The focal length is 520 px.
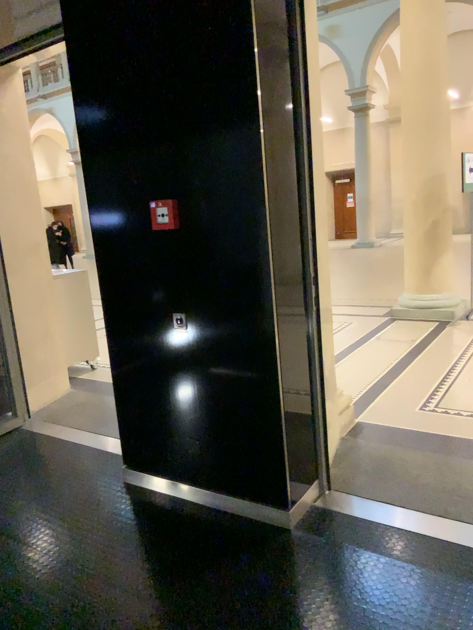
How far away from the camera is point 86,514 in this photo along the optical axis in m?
2.69

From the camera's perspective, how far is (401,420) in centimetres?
340

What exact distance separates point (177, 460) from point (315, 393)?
31.6 inches

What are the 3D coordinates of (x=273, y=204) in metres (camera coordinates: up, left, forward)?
(0.44, -0.16, 2.23)

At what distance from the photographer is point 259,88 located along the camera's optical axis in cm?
215

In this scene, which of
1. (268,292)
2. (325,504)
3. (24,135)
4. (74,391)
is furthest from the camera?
(74,391)

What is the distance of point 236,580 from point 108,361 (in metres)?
1.30

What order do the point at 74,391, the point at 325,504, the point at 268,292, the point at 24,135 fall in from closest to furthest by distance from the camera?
the point at 268,292 < the point at 325,504 < the point at 24,135 < the point at 74,391

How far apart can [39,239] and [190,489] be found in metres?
2.56

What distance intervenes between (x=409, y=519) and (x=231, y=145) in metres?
1.81

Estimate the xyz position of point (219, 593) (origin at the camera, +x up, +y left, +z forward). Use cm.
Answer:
(-112, 6, 206)

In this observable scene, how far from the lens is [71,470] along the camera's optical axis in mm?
3197

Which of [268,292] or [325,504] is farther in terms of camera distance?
[325,504]

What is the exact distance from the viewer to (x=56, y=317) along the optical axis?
454 cm

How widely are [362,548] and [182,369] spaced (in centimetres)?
113

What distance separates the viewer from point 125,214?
2547 mm

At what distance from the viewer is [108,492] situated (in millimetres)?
2895

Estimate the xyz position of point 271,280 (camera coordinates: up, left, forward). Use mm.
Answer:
(117, -151, 2227)

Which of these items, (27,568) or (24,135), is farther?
(24,135)

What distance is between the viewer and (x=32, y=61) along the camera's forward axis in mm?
3650

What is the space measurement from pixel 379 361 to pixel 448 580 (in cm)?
278

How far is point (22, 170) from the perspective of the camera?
411 centimetres
